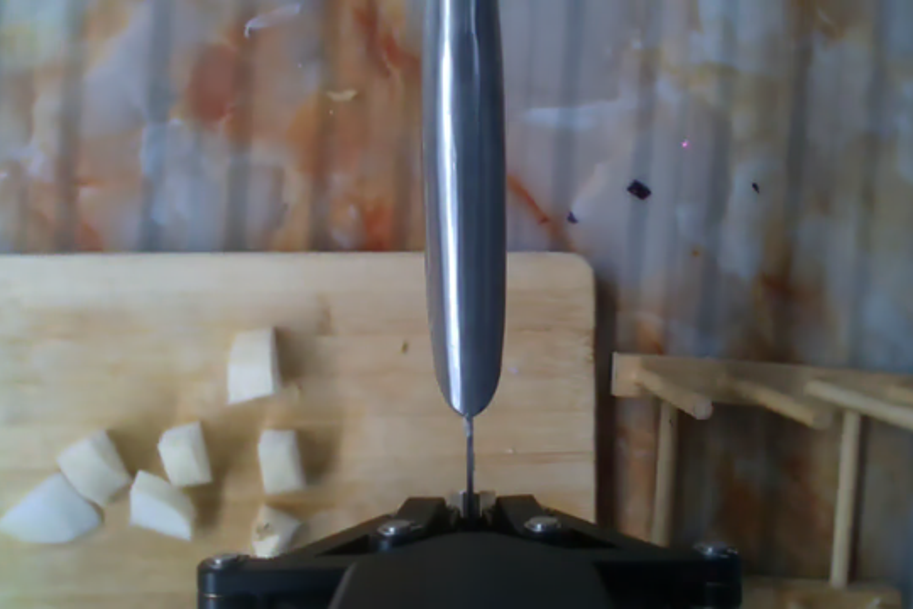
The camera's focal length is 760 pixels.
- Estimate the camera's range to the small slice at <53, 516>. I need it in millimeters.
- 354 millimeters
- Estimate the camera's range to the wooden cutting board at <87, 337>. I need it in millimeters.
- 355 millimeters
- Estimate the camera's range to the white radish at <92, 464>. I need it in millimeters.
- 355 millimeters
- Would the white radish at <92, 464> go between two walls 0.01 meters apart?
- Nope
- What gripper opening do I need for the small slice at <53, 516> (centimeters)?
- 3.2 centimeters
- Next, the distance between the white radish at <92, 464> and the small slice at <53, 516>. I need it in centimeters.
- 3.0 centimeters
